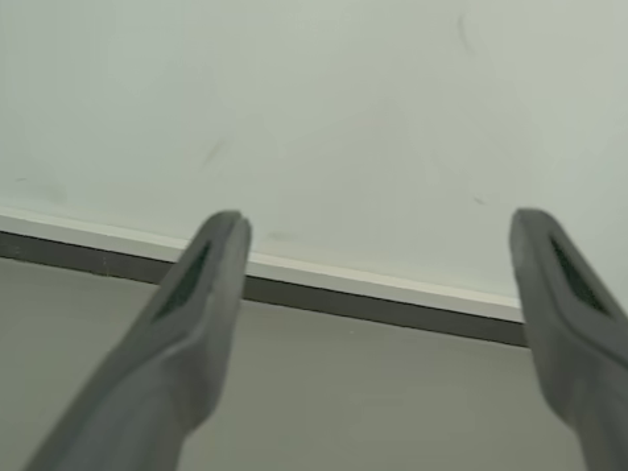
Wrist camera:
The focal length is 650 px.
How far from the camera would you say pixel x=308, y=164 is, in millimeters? 666 millimeters.
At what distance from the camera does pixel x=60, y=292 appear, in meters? 0.747 meters.
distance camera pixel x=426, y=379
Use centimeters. 74.3 centimeters.
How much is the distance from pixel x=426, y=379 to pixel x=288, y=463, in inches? 7.6 inches.
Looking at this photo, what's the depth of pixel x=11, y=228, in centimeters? 73.4 centimeters.
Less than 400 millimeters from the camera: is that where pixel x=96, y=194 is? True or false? False.
